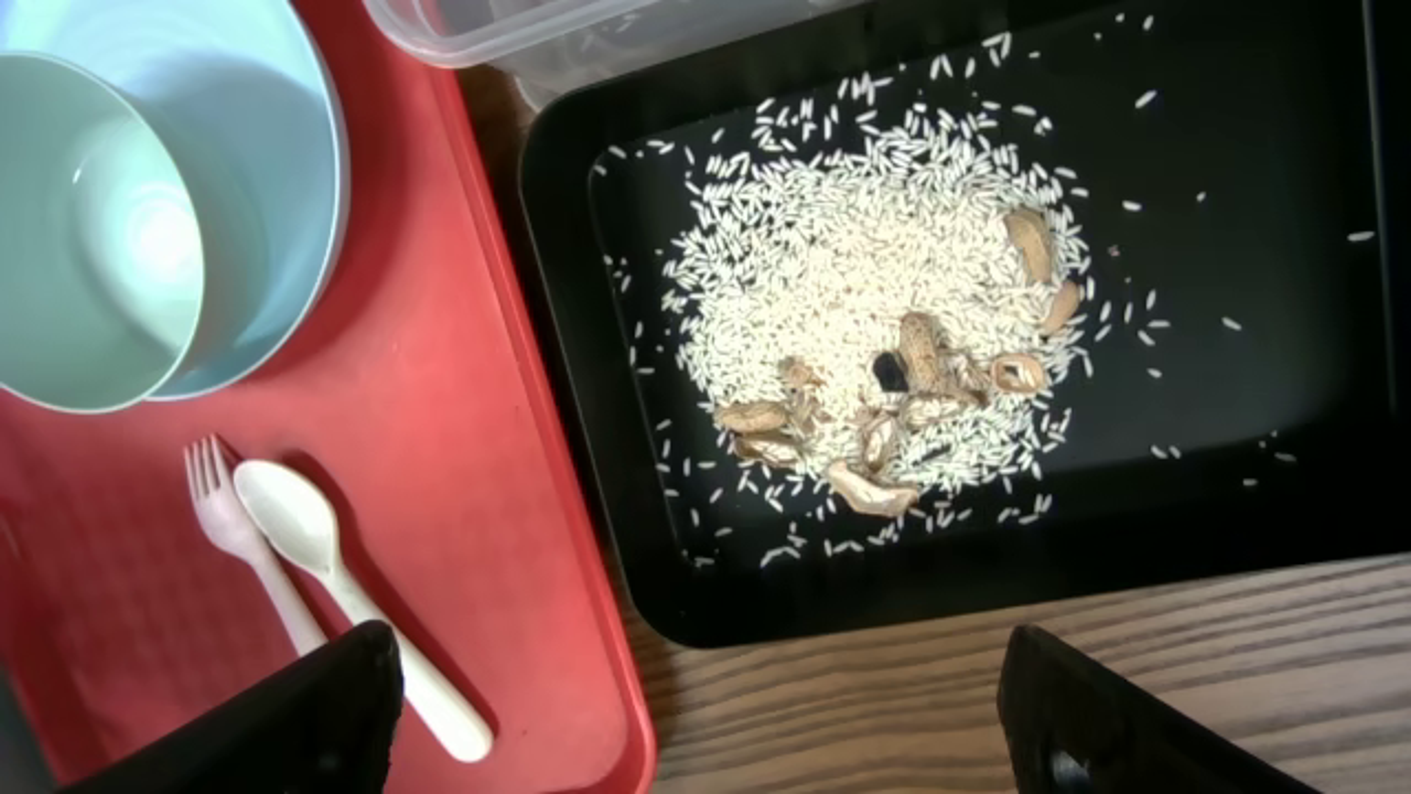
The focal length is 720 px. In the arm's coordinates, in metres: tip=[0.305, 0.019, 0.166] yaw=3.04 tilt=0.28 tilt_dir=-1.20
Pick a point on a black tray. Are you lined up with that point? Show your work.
Black tray: pixel (1262, 131)
Spot straight below the gripper: (760, 409)
Gap right in the image: about 0.154 m
Gap up in the image: about 0.094 m
Image right, in the arm's axes = (cos(yaw), sin(yaw)) = (cos(3.04), sin(3.04)) = (-0.995, 0.101)
Image up, in the arm's axes = (-sin(yaw), cos(yaw)) = (-0.101, -0.995)
Move = gap right * image right + gap up * image up = 0.154 * (-0.995, 0.101) + 0.094 * (-0.101, -0.995) = (-0.163, -0.078) m
Target = tip + move = (0.305, 0.019) + (-0.163, -0.078) = (0.142, -0.059) m
Distance to move = sqrt((-0.163)^2 + (-0.078)^2) = 0.181 m
Lined up (within 0.02 m)? 0.181 >= 0.02, so no
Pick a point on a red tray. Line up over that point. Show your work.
Red tray: pixel (400, 400)
Spot straight below the gripper: (760, 409)
Gap right in the image: about -0.144 m
Gap up in the image: about -0.003 m
Image right, in the arm's axes = (cos(yaw), sin(yaw)) = (cos(3.04), sin(3.04)) = (-0.995, 0.101)
Image up, in the arm's axes = (-sin(yaw), cos(yaw)) = (-0.101, -0.995)
Move = gap right * image right + gap up * image up = -0.144 * (-0.995, 0.101) + (-0.003) * (-0.101, -0.995) = (0.144, -0.012) m
Target = tip + move = (0.305, 0.019) + (0.144, -0.012) = (0.449, 0.007) m
Distance to move = sqrt(0.144^2 + (-0.012)^2) = 0.144 m
Lined up before moving (within 0.02 m)? 0.144 >= 0.02, so no
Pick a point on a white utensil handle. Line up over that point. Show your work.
White utensil handle: pixel (437, 702)
Spot straight below the gripper: (760, 409)
Gap right in the image: about -0.134 m
Gap up in the image: about -0.132 m
Image right, in the arm's axes = (cos(yaw), sin(yaw)) = (cos(3.04), sin(3.04)) = (-0.995, 0.101)
Image up, in the arm's axes = (-sin(yaw), cos(yaw)) = (-0.101, -0.995)
Move = gap right * image right + gap up * image up = -0.134 * (-0.995, 0.101) + (-0.132) * (-0.101, -0.995) = (0.147, 0.118) m
Target = tip + move = (0.305, 0.019) + (0.147, 0.118) = (0.452, 0.137) m
Distance to move = sqrt(0.147^2 + 0.118^2) = 0.189 m
Lined up before moving (within 0.02 m)? 0.189 >= 0.02, so no
